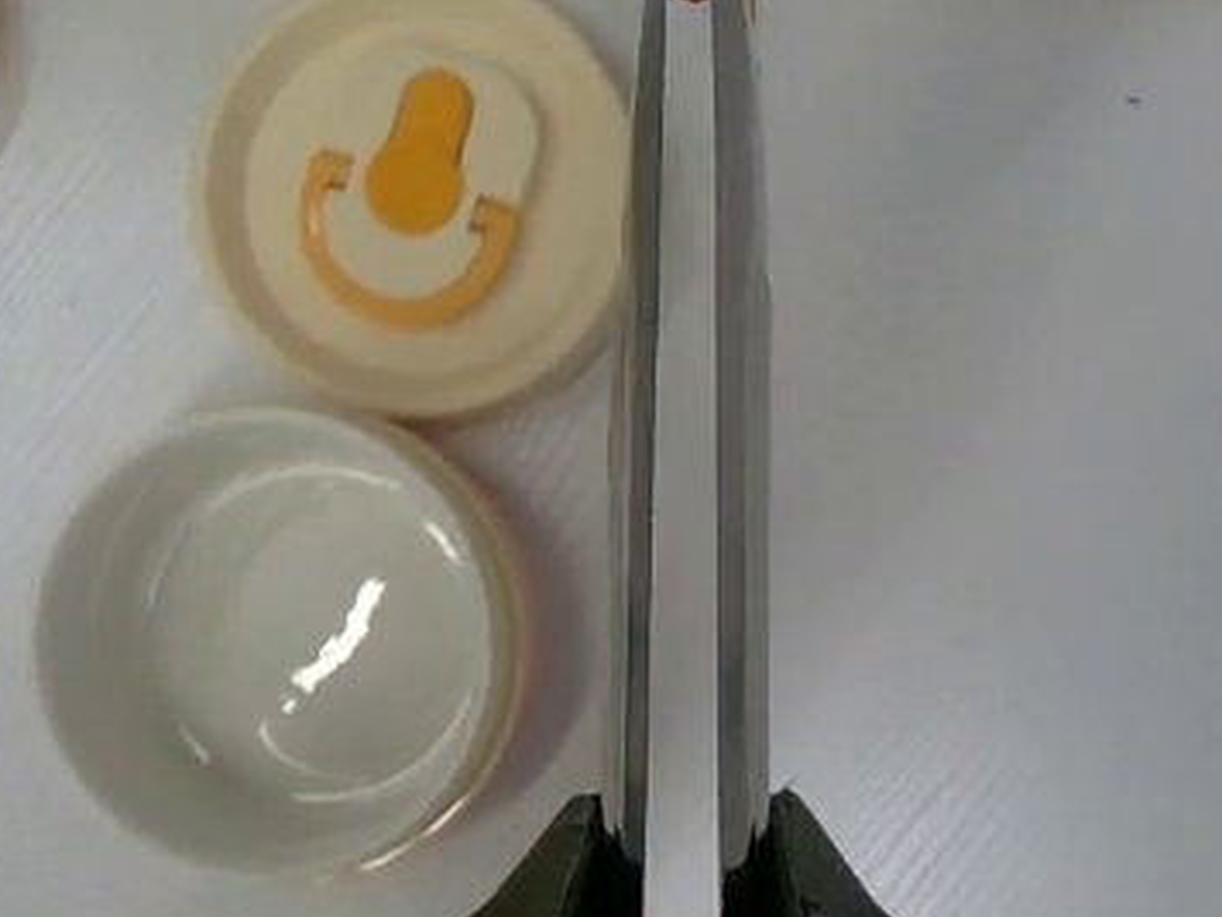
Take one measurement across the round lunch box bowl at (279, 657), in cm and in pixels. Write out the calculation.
Actual size ≈ 11.2 cm
Edge pixels: (36, 640), (526, 640)
Size in pixels = 526 − 36 = 490 px
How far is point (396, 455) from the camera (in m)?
0.302
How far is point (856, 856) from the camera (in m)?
0.358
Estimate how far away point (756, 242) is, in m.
0.352
